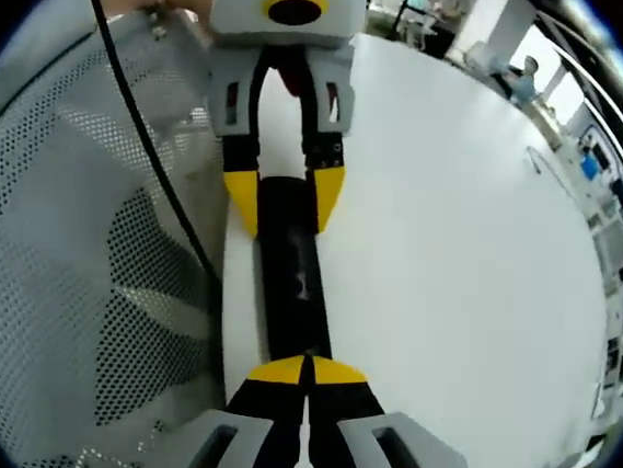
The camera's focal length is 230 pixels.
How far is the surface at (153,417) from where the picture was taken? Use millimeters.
That's 93 mm.
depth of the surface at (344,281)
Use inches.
About 6 in from the camera.
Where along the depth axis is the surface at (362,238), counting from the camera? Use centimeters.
Its depth is about 18 cm.
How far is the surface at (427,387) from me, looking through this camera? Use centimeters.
It's 13 cm away.
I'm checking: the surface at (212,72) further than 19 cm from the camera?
nope
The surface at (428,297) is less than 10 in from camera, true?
yep
